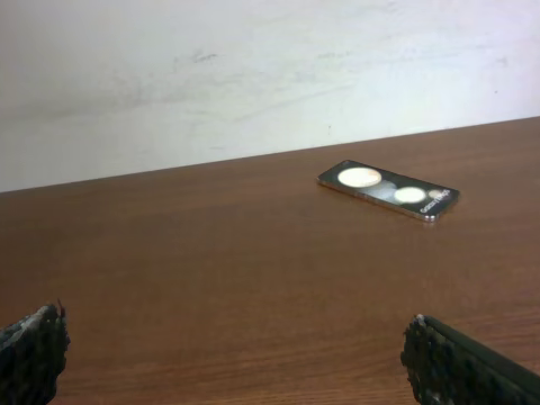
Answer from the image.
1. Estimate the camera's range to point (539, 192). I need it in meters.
It's 0.437 meters away.
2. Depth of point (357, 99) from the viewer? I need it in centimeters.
About 58.9 centimeters from the camera.
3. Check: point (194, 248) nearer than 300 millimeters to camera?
No
